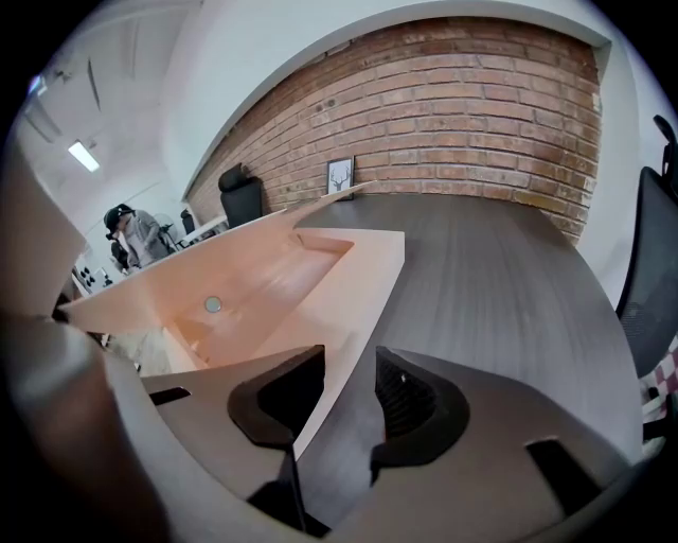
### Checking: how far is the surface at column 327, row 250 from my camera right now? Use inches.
Maybe 11.6 in.

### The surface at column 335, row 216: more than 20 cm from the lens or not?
Yes.

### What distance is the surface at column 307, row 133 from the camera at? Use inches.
25.2 in, roughly.

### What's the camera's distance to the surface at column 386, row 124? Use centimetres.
Approximately 47.6 cm.

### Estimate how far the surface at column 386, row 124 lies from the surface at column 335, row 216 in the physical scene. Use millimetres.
Roughly 423 mm in a straight line.

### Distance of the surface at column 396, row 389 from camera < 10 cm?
Yes.

